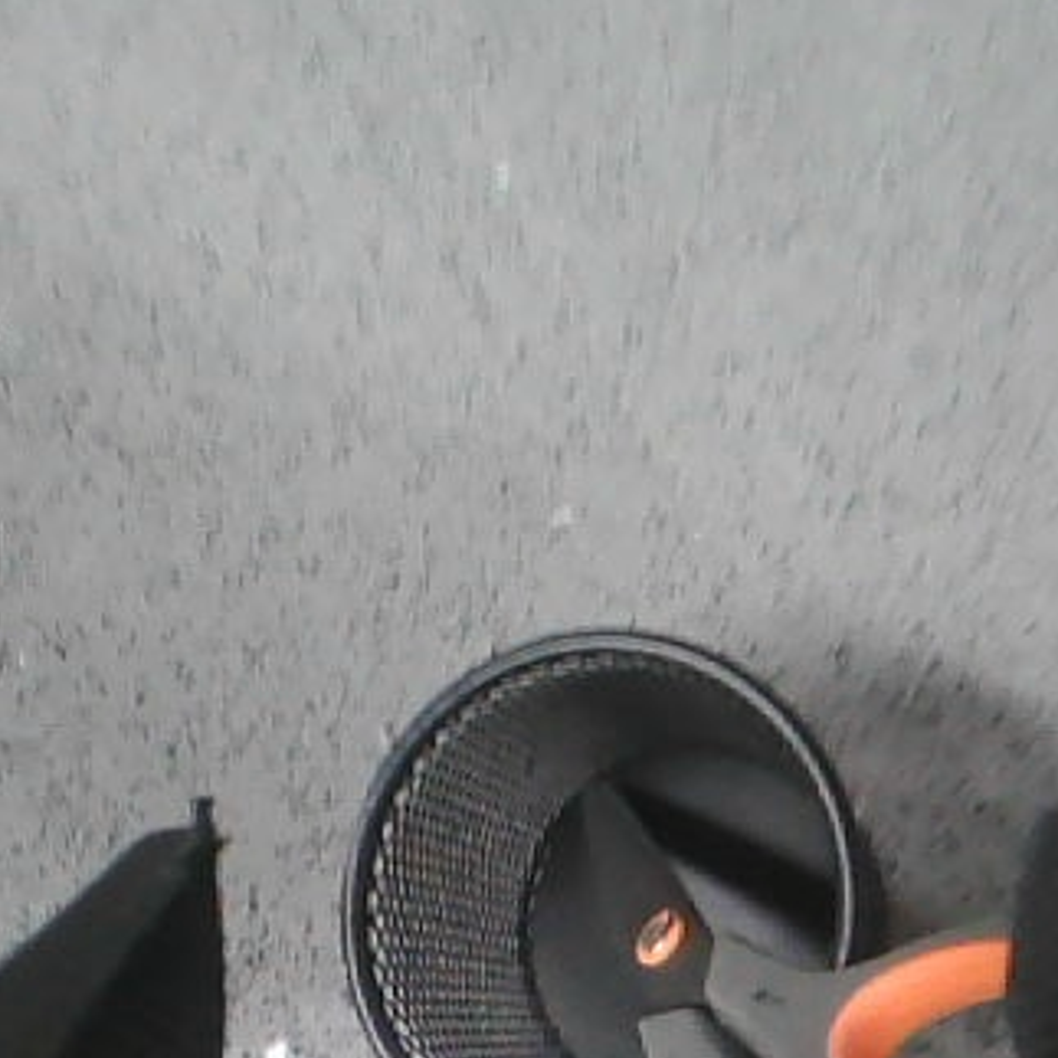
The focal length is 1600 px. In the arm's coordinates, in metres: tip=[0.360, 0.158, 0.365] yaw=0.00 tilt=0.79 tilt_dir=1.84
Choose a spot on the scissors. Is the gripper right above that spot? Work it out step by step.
Scissors: at (735, 1023)
Where the gripper would land: (853, 1041)
Offset right in the image ≈ -0.018 m
Offset up in the image ≈ 0.003 m
Image right, in the arm's axes = (cos(yaw), sin(yaw)) = (cos(0.00), sin(0.00)) = (1.000, 0.000)
Image up, in the arm's axes = (-sin(yaw), cos(yaw)) = (0.000, 1.000)
Move = offset right · image right + offset up · image up = -0.018 · (1.000, 0.000) + 0.003 · (0.000, 1.000) = (-0.018, 0.003) m
Goal = tip + move = (0.360, 0.158) + (-0.018, 0.003) = (0.342, 0.161) m
Distance to move = √((-0.018)² + 0.003²) = 0.018 m
Lined up (within 0.02 m)? 0.018 < 0.02, so yes
